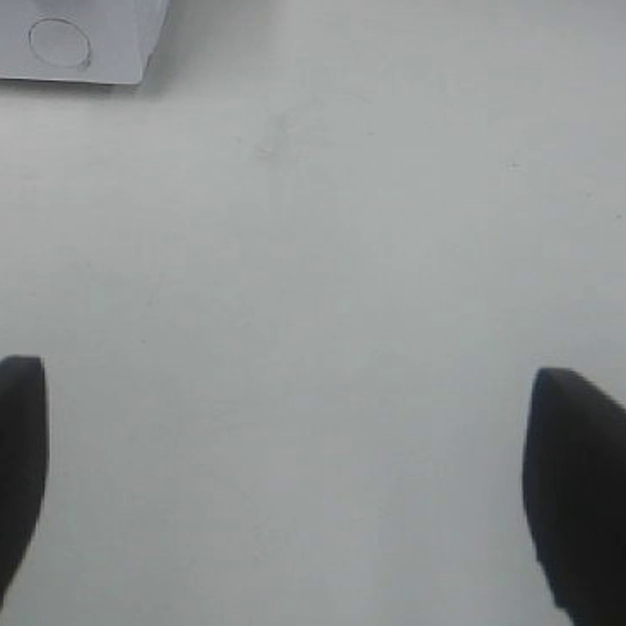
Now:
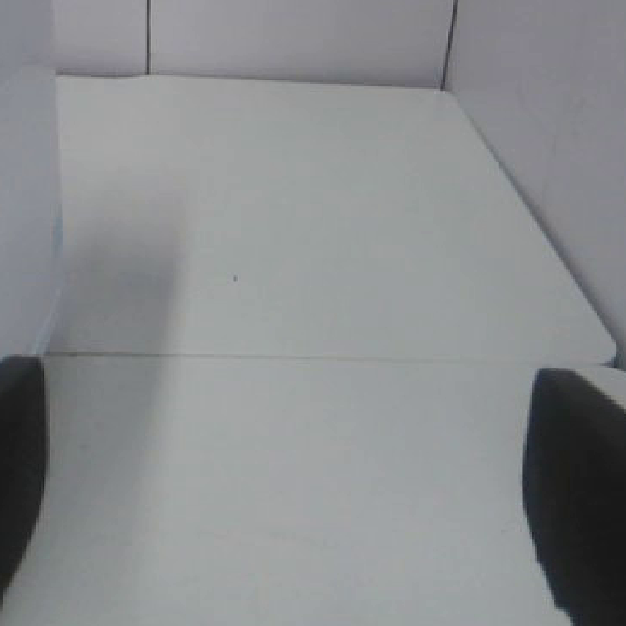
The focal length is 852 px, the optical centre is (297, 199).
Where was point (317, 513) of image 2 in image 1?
[398, 19]
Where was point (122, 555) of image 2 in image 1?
[262, 35]
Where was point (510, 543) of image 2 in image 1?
[537, 39]
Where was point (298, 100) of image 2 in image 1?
out of view
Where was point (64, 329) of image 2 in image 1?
out of view
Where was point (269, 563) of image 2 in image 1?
[363, 44]
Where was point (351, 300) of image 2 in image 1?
out of view
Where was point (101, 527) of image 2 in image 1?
[247, 20]
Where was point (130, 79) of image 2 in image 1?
out of view
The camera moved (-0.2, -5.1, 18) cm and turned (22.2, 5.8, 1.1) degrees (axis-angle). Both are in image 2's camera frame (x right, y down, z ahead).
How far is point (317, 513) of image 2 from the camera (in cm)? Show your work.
In image 1: (398, 19)
Lens distortion: small
Without the rotation = (398, 19) rotated by (-22.2, -5.8, -1.1) degrees = (310, 353)
Parallax in y = 353 - 513 = -160 px
Pixels from centre = 353 - 199 = 154 px
Depth = (focal length * move down - pixels from centre * move ahead) / parallax = (852 * (-5.1) - 154 * 18) / (-160) = (-4345.2 - 2772) / (-160) = -7117.2 / (-160) = 44.5 cm
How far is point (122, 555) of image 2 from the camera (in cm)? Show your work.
In image 1: (262, 35)
Lens distortion: small
Without the rotation = (262, 35) rotated by (-22.2, -5.8, -1.1) degrees = (174, 371)
Parallax in y = 371 - 555 = -184 px
Pixels from centre = 371 - 199 = 172 px
Depth = (focal length * move down - pixels from centre * move ahead) / parallax = (852 * (-5.1) - 172 * 18) / (-184) = (-4345.2 - 3096) / (-184) = -7441.2 / (-184) = 40.4 cm
